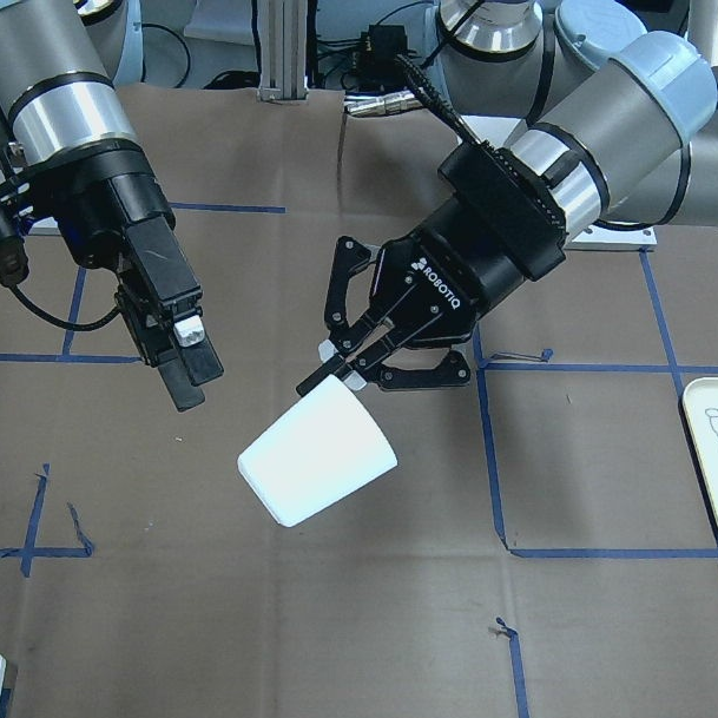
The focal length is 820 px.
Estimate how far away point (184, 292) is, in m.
0.496
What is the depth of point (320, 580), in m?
0.837
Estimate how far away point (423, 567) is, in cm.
85.6
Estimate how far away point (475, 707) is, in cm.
78.6
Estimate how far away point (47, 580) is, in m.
0.830
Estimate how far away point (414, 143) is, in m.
1.142
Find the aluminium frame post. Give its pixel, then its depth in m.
(282, 24), 1.090 m
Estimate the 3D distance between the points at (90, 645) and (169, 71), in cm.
191.5
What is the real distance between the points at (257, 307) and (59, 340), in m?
0.238
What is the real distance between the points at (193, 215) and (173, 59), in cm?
144.3
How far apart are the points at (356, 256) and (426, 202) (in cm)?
60.8
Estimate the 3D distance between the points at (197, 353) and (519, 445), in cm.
51.9
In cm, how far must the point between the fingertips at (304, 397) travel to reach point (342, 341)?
4.5
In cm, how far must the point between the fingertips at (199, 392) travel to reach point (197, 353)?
5.8
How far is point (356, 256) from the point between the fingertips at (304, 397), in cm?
9.9
